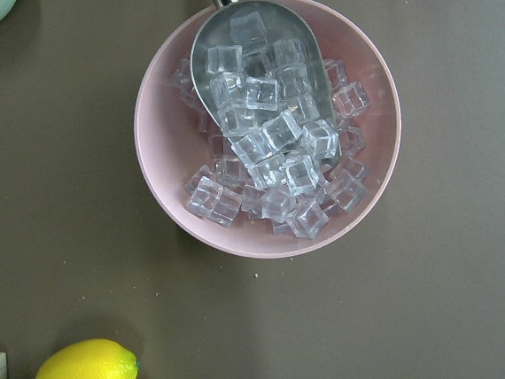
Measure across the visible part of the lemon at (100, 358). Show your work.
Real span ≈ 7.4 cm
Edge pixels: (49, 358), (135, 358)
Span in pixels = 135 − 49 = 86 px
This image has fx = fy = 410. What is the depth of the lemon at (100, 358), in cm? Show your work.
Depth = focal length × real span / span in pixels = 410 × 7.4 / 86 = 35.3 cm
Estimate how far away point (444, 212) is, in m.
0.395
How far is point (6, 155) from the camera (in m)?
0.412
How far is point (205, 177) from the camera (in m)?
0.339
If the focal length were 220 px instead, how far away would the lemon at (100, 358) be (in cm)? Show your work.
Depth = focal length × real span / span in pixels = 220 × 7.4 / 86 = 18.9 cm
